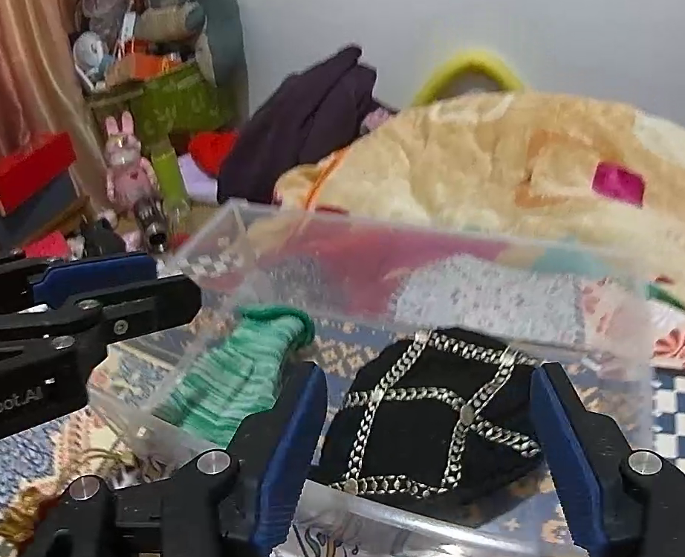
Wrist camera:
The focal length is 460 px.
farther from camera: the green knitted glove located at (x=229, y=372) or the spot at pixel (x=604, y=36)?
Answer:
For the green knitted glove located at (x=229, y=372) versus the spot at pixel (x=604, y=36), the deeper object is the spot at pixel (x=604, y=36).
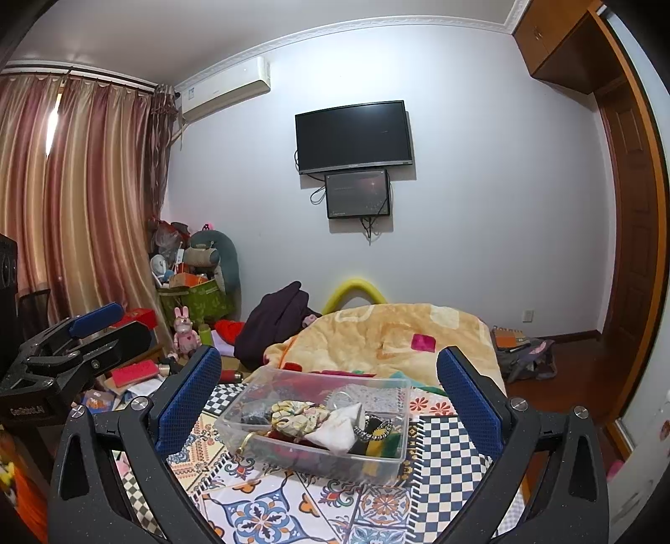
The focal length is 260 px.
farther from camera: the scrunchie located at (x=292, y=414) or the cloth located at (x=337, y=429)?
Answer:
For the scrunchie located at (x=292, y=414) versus the cloth located at (x=337, y=429), the deeper object is the scrunchie.
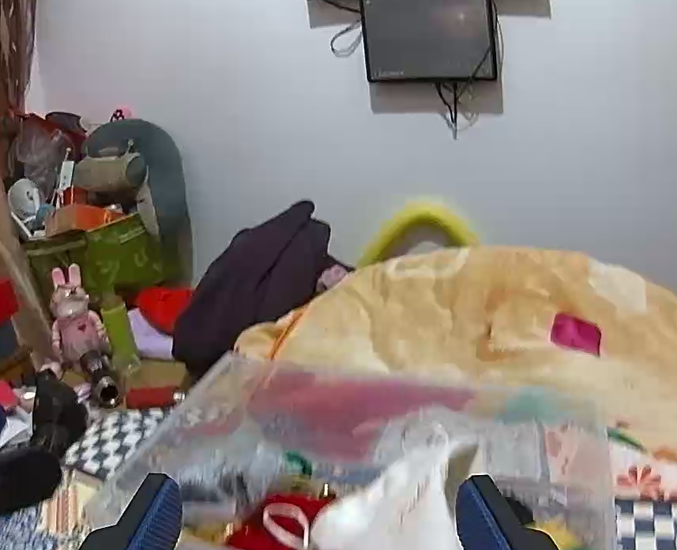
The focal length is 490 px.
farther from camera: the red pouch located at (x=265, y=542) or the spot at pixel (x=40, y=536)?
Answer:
For the red pouch located at (x=265, y=542) versus the spot at pixel (x=40, y=536), the deeper object is the spot at pixel (x=40, y=536).
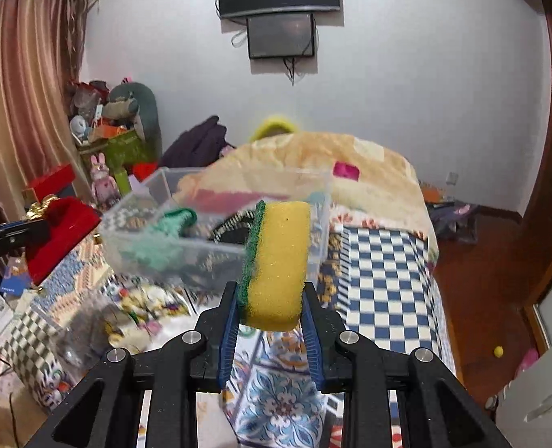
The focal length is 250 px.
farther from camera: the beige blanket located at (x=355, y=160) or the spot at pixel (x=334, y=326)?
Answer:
For the beige blanket located at (x=355, y=160) versus the spot at pixel (x=334, y=326), the deeper object is the beige blanket located at (x=355, y=160).
